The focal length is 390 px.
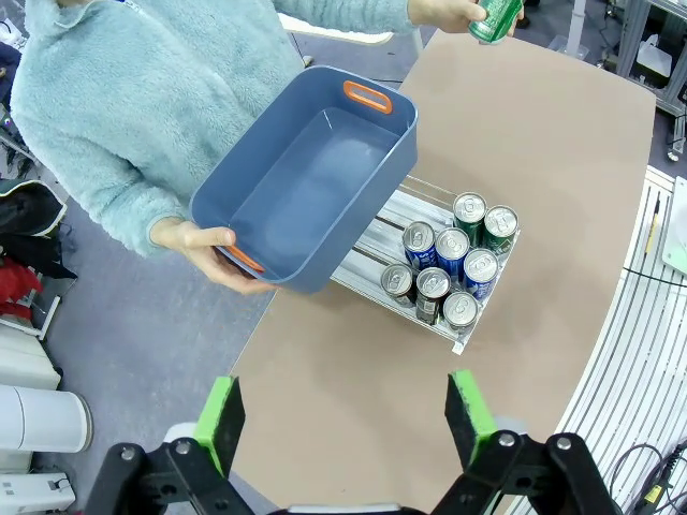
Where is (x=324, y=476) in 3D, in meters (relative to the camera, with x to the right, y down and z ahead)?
(-0.040, 0.404, 0.641)

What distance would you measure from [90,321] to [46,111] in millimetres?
2172

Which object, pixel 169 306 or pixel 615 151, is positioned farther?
pixel 169 306

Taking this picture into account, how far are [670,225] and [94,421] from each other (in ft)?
9.165

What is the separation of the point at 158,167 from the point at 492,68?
76.0 cm

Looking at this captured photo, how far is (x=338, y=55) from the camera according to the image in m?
2.193

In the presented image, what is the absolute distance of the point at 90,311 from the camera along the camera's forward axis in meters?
2.122

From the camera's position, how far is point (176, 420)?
5.644 feet

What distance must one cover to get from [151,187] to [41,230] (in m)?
2.116

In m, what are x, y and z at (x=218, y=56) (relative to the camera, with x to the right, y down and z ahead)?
(-0.213, -0.339, 0.557)

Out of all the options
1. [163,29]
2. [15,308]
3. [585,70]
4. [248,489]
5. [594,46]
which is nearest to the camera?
[163,29]

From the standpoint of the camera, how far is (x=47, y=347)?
2.163 meters

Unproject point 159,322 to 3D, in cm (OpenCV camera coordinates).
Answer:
(-102.4, 34.3, 193.1)

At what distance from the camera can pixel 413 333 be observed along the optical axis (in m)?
0.678

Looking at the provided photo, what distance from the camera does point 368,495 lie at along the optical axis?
609 millimetres

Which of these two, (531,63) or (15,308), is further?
(15,308)

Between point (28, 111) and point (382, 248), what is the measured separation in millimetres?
667

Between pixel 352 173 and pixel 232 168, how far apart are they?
184 mm

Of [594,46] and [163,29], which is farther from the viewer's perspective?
[594,46]

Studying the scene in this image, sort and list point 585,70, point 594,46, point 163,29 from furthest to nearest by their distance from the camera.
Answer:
point 594,46
point 585,70
point 163,29

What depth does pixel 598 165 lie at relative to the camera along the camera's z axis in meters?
0.662

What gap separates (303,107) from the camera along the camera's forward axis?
0.605 metres

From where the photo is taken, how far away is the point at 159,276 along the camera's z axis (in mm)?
2029
